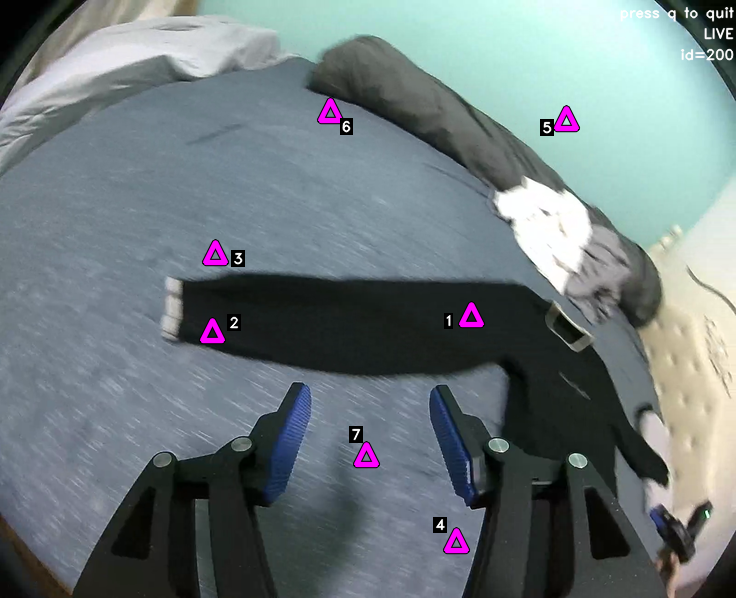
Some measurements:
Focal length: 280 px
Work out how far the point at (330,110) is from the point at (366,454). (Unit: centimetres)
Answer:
78.3
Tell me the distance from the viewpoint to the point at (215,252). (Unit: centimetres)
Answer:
25.4
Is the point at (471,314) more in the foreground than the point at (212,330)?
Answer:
No.
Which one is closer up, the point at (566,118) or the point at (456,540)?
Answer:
point at (456,540)
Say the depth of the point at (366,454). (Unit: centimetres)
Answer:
23.0
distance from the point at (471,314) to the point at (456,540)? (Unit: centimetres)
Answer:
27.7
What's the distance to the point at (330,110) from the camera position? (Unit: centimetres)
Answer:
61.8
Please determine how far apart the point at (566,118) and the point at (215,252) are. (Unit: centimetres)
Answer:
129.9
